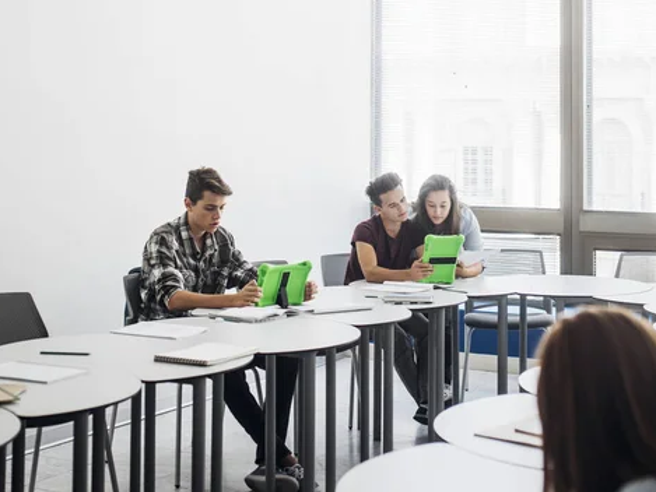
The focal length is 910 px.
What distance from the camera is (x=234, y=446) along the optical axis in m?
4.32

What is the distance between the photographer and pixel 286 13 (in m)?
5.82

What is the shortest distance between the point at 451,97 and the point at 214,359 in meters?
4.29

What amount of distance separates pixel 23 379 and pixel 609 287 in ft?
9.96

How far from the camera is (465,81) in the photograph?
21.0 ft

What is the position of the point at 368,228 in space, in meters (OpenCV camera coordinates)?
(0.21, -0.09, 4.70)

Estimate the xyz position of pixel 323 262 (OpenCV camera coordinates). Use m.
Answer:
(-0.02, 0.09, 5.17)

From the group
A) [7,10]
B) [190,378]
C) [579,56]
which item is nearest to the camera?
[190,378]

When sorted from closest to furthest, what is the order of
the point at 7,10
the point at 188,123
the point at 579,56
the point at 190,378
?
the point at 190,378
the point at 7,10
the point at 188,123
the point at 579,56

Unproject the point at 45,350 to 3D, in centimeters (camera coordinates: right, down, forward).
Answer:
(-86, 32, 281)

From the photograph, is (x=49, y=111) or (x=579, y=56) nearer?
(x=49, y=111)

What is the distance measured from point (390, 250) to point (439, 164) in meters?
1.99

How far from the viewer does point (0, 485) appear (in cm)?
254

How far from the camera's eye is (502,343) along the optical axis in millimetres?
4515

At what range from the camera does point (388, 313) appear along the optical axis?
11.9ft

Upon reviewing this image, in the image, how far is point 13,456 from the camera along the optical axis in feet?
7.44

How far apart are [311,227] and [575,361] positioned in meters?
5.00

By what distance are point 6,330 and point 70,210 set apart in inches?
41.5

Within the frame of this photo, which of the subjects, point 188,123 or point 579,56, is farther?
point 579,56

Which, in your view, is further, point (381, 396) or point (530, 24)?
point (530, 24)

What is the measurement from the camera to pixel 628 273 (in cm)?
534

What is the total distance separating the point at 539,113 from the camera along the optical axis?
6126mm

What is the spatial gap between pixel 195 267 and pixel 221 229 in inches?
10.2
